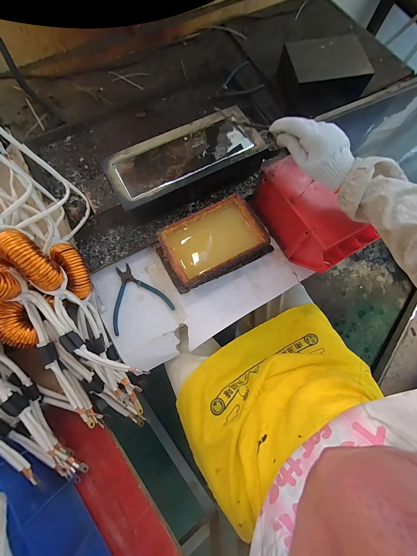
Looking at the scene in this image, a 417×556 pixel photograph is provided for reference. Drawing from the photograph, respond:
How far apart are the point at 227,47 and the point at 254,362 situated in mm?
940

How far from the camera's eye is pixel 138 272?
0.53m

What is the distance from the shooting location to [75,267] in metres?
0.45

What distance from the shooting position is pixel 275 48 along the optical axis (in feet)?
2.53

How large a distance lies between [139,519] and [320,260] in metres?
0.61

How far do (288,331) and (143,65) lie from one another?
881 mm

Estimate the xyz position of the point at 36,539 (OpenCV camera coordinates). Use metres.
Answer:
(-0.252, 0.384, 0.355)

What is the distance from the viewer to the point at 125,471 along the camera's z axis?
1.632 feet

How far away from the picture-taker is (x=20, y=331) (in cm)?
41.3

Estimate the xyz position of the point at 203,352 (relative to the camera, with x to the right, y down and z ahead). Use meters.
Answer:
(-0.011, 0.165, 0.539)

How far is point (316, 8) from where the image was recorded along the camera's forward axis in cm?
84.7

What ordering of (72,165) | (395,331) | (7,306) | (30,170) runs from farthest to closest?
(395,331) > (72,165) > (30,170) > (7,306)

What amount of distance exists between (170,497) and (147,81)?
1.54m

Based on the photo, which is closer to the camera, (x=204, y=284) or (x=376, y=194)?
(x=376, y=194)

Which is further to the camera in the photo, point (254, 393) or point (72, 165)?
point (72, 165)

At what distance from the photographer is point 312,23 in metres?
0.82

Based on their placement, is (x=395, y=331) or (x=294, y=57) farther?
(x=395, y=331)

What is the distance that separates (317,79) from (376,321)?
123.6 cm

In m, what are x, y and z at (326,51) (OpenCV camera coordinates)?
(0.324, -0.620, 0.663)

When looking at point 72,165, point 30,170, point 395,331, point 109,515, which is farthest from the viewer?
point 395,331

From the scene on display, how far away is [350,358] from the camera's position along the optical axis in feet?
1.70

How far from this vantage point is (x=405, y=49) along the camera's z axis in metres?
1.01

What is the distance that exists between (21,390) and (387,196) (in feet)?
2.23
